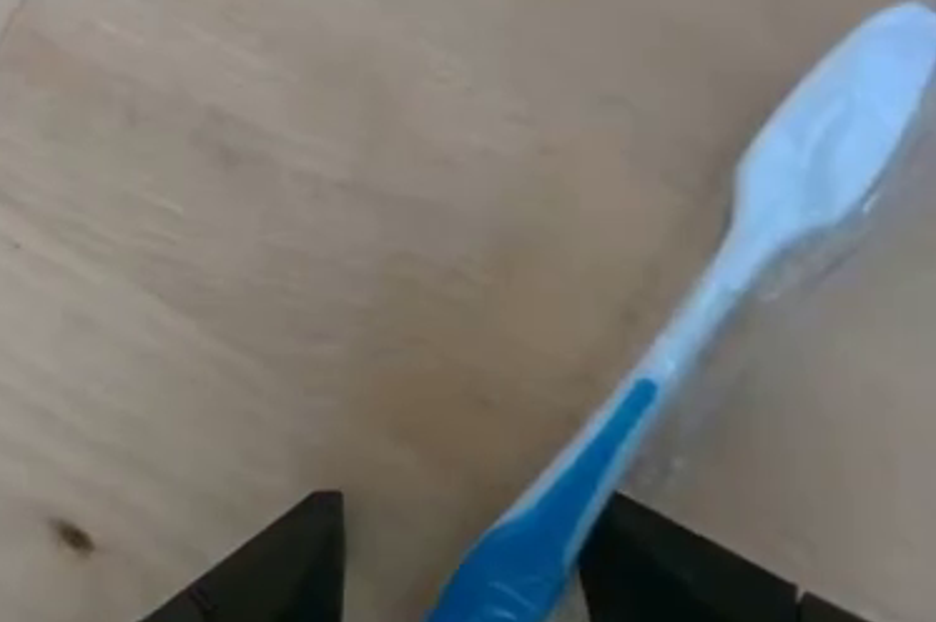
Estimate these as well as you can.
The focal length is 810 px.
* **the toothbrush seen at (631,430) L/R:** right
